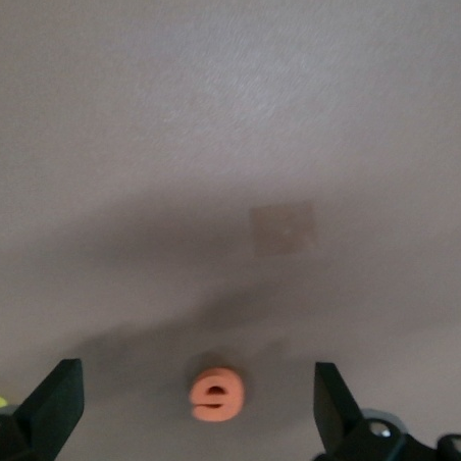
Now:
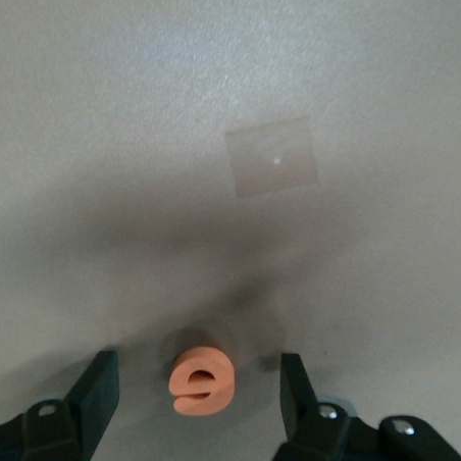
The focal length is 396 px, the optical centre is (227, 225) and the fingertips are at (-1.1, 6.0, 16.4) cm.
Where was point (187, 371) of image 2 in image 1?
[205, 386]
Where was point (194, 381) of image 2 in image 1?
[210, 394]
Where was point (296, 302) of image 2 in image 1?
[306, 333]
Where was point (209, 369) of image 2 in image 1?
[223, 386]
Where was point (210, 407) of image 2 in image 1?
[222, 415]
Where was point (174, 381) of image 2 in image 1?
[194, 393]
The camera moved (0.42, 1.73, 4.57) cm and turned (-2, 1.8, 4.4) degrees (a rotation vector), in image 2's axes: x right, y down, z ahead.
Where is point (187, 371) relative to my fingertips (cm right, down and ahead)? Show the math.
Match in image 1: (205, 386)
Lens distortion: small
Corrected for the turn = (205, 386) rotated by (2, -1.8, -4.4) degrees = (205, 372)
Disparity in x = 205 - 187 = 18 px
Pixels from centre = 205 - 227 = -22 px
Depth = (focal length * move right - pixels from centre * move ahead) / disparity = (396 * 0.42 - (-22) * 4.57) / 18 = (166.32 - (-100.54)) / 18 = 266.86 / 18 = 14.8 cm
Right of the camera = (x - centre x) * depth / focal length = (187 - 227) * 14.8 / 396 = -1.5 cm
Down from the camera = (y - centre y) * depth / focal length = (371 - 225) * 14.8 / 396 = 5.5 cm
Offset = (right, down, depth) - fingertips = (-1.5, 5.5, 14.8) - (-1.1, 6.0, 16.4) = (-0.4, -0.5, -1.6) cm
If I closed now, would that point be between the fingertips? yes
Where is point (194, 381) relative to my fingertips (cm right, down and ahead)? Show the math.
Match in image 1: (210, 394)
Lens distortion: small
Corrected for the turn = (210, 394) rotated by (2, -1.8, -4.4) degrees = (210, 379)
Disparity in x = 210 - 194 = 16 px
Pixels from centre = 210 - 227 = -17 px
Depth = (focal length * move right - pixels from centre * move ahead) / disparity = (396 * 0.42 - (-17) * 4.57) / 16 = (166.32 - (-77.69)) / 16 = 244.01 / 16 = 15.3 cm
Right of the camera = (x - centre x) * depth / focal length = (194 - 227) * 15.3 / 396 = -1.3 cm
Down from the camera = (y - centre y) * depth / focal length = (381 - 225) * 15.3 / 396 = 6.0 cm
Offset = (right, down, depth) - fingertips = (-1.3, 6.0, 15.3) - (-1.1, 6.0, 16.4) = (-0.2, 0.0, -1.1) cm
If I closed now, would that point be between the fingertips? yes
